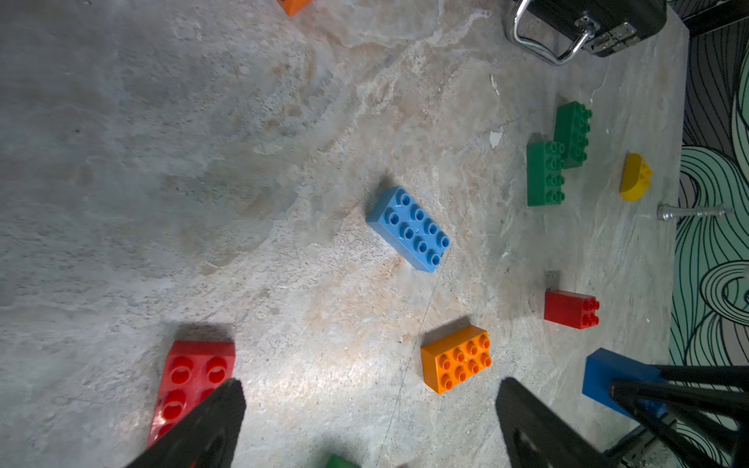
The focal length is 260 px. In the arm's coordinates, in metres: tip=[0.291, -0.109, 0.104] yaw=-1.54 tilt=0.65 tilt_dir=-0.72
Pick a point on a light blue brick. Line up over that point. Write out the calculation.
Light blue brick: at (399, 220)
Going straight down, the gripper lands at: (305, 316)
Offset right in the picture ≈ 0.061 m
Offset up in the picture ≈ 0.061 m
Picture right, in the arm's axes = (cos(yaw), sin(yaw)) = (cos(-1.54), sin(-1.54)) = (0.031, -1.000)
Picture up, in the arm's axes = (-sin(yaw), cos(yaw)) = (1.000, 0.031)
Move = offset right · picture right + offset up · picture up = 0.061 · (0.031, -1.000) + 0.061 · (1.000, 0.031) = (0.063, -0.059) m
New position = tip + move = (0.291, -0.109) + (0.063, -0.059) = (0.354, -0.168) m
Distance to move = √(0.063² + (-0.059)²) = 0.086 m
Lined up already (within 0.02 m)? 0.086 ≥ 0.02, so no
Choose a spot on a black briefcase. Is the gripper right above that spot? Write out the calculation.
Black briefcase: at (604, 26)
Going straight down, the gripper lands at: (305, 316)
Offset right in the picture ≈ 0.323 m
Offset up in the picture ≈ 0.268 m
Picture right, in the arm's axes = (cos(yaw), sin(yaw)) = (cos(-1.54), sin(-1.54)) = (0.031, -1.000)
Picture up, in the arm's axes = (-sin(yaw), cos(yaw)) = (1.000, 0.031)
Move = offset right · picture right + offset up · picture up = 0.323 · (0.031, -1.000) + 0.268 · (1.000, 0.031) = (0.278, -0.315) m
New position = tip + move = (0.291, -0.109) + (0.278, -0.315) = (0.569, -0.424) m
Distance to move = √(0.278² + (-0.315)²) = 0.420 m
Lined up (within 0.02 m)? 0.420 ≥ 0.02, so no
